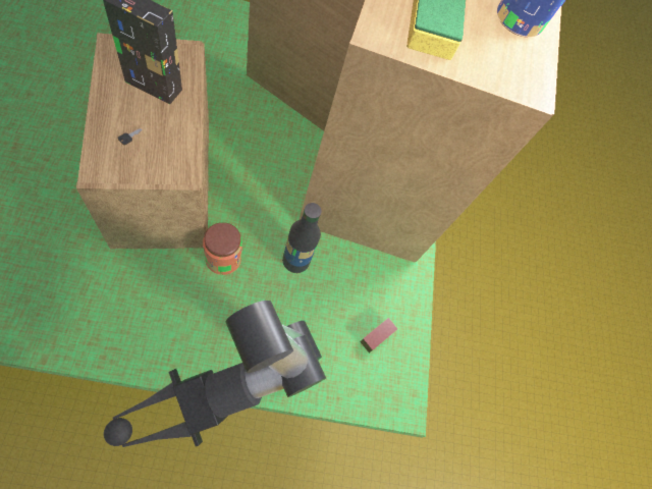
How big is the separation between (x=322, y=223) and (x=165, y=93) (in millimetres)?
406

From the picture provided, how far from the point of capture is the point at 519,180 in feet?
6.695

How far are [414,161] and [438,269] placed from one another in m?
1.072

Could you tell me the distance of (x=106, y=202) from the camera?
2.670 feet

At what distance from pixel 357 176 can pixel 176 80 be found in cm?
35.6

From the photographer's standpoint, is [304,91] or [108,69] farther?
[304,91]

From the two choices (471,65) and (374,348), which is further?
(374,348)

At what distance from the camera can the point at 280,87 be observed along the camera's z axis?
3.855ft

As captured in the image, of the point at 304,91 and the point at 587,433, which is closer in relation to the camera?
the point at 304,91

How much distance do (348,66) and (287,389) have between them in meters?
0.443

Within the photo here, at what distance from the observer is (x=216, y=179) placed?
1091mm

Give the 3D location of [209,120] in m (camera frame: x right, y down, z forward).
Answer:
(-0.277, -0.294, 1.152)

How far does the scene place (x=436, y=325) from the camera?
170.3 cm

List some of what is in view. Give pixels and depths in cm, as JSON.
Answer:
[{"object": "ball", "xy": [117, 432], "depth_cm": 70.7}, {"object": "jar", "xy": [222, 248], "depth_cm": 91.3}, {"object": "block", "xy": [378, 335], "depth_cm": 98.0}, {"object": "bottle", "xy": [303, 239], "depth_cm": 89.6}]

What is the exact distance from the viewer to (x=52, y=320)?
2.979ft

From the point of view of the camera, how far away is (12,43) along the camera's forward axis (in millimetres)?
1141

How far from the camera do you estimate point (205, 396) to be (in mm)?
680

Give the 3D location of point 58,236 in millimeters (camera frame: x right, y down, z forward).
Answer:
(-536, -15, 974)
